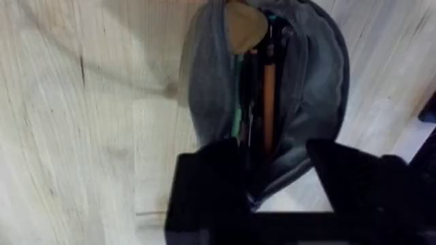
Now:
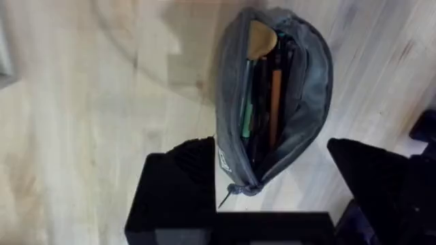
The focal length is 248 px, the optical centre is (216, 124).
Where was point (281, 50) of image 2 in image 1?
[273, 38]
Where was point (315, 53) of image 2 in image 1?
[322, 42]
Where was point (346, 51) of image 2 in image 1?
[351, 29]
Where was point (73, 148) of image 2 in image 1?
[22, 179]
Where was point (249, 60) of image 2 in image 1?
[233, 54]
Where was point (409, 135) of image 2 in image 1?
[419, 117]
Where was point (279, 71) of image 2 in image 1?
[272, 65]
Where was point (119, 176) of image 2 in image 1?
[88, 202]
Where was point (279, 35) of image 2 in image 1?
[270, 18]
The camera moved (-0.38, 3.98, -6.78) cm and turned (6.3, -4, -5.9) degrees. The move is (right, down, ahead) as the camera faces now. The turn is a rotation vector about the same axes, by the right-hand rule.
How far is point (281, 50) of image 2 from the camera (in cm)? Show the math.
Match in image 1: (273, 38)
Lens distortion: small
Corrected for the turn = (273, 38) rotated by (-6.3, 4, 5.9) degrees = (297, 73)
Shift in y = 73 − 50 = 23 px
Pixels from centre = 73 − 124 = -51 px
Depth = (focal length × move down − pixels from centre × move ahead) / shift = (248 × 3.98 − (-51) × (-6.78)) / 23 = (987.04 − 345.78) / 23 = 641.26 / 23 = 27.9 cm
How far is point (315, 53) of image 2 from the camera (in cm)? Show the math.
Match in image 1: (322, 42)
Lens distortion: small
Corrected for the turn = (322, 42) rotated by (-6.3, 4, 5.9) degrees = (346, 81)
Shift in x = 346 − 315 = 31 px
Pixels from centre = 346 − 216 = 130 px
Depth = (focal length × move right − pixels from centre × move ahead) / shift = (248 × (-0.38) − 130 × (-6.78)) / 31 = (-94.24 − (-881.4)) / 31 = 787.16 / 31 = 25.4 cm
